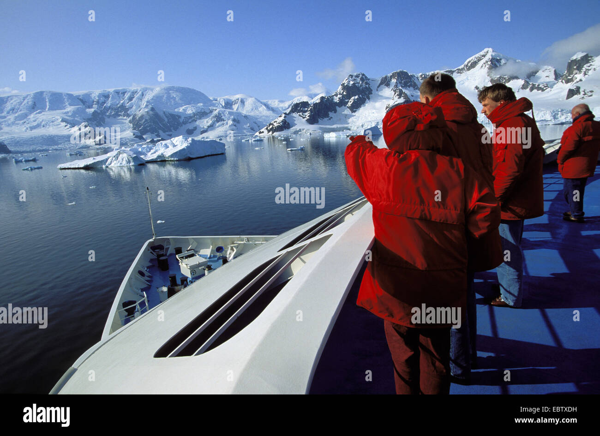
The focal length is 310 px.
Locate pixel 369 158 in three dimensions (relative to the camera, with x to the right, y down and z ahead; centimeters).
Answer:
(37, -32, 167)

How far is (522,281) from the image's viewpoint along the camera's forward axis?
2.90 m

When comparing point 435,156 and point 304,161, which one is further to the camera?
point 304,161

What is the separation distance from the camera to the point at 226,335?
285 cm

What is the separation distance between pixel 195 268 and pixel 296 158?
175ft

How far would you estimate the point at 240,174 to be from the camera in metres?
47.8

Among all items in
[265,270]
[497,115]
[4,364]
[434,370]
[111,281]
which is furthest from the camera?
[111,281]

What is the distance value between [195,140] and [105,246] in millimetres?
57849

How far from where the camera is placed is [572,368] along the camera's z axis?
7.44ft

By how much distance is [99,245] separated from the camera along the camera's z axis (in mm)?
21859

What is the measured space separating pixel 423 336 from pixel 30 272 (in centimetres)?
2347

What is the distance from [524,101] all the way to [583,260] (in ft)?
7.88

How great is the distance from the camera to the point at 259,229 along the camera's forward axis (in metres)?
23.1

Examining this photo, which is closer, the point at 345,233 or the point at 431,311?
the point at 431,311

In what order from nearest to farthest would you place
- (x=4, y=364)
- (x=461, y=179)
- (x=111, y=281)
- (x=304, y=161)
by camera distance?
(x=461, y=179)
(x=4, y=364)
(x=111, y=281)
(x=304, y=161)

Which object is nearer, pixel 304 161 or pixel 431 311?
pixel 431 311

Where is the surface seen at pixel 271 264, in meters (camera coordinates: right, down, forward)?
(-0.35, 0.56, 3.84)

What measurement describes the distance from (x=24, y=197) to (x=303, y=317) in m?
49.7

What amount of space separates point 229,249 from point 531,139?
12.5 m

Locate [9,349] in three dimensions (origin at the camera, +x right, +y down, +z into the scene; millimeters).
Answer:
(-11600, 5244, 12539)

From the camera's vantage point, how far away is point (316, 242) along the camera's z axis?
12.0 feet

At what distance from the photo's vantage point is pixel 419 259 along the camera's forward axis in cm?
152

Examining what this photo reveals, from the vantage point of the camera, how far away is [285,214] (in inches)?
1021
